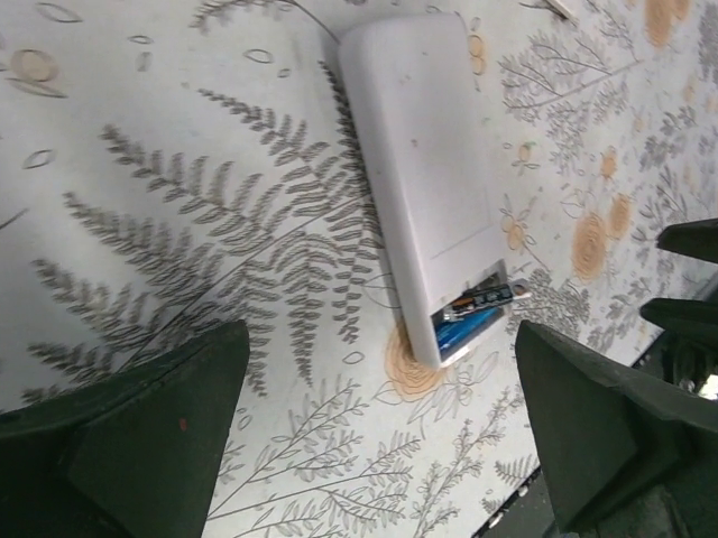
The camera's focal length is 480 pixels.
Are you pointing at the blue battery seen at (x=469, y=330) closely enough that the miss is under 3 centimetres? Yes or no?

no

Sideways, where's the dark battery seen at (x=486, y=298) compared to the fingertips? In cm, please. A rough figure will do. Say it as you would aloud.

right by four centimetres

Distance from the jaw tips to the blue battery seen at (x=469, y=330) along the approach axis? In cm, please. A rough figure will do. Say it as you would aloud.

three centimetres

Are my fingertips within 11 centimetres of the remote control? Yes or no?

yes

